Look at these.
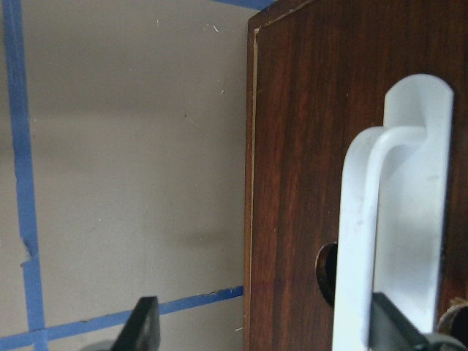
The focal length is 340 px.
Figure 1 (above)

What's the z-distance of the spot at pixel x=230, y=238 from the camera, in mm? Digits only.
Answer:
293
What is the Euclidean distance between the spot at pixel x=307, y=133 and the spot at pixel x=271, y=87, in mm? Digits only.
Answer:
55
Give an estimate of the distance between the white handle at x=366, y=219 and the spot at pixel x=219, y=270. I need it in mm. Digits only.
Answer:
189
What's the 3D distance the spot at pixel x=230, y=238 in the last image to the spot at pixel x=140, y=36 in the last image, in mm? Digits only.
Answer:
174
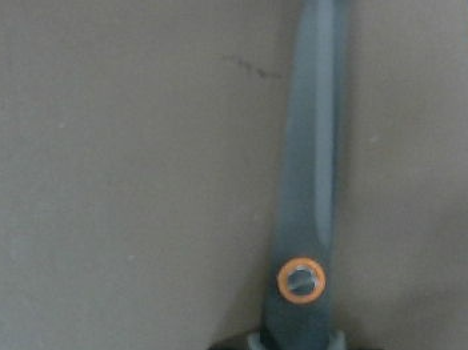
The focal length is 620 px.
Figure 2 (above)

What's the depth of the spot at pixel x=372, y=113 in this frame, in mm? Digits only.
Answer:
150
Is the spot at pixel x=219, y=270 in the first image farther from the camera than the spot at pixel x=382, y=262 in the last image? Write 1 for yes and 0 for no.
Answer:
1
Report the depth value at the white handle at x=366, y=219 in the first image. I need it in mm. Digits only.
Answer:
127
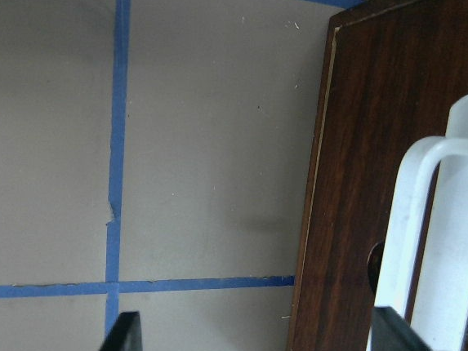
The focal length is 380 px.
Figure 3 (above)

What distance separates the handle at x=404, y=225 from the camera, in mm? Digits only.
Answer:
168
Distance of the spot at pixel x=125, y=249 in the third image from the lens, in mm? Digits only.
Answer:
300
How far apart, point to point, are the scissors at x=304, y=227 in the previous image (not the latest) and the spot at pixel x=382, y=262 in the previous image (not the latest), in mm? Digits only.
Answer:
23
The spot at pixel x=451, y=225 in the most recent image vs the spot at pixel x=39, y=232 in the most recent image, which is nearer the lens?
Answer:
spot at pixel x=451, y=225 in the most recent image
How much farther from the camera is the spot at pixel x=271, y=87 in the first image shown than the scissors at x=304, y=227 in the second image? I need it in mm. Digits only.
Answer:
99
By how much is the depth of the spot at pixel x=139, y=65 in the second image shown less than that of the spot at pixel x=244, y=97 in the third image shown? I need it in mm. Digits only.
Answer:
157
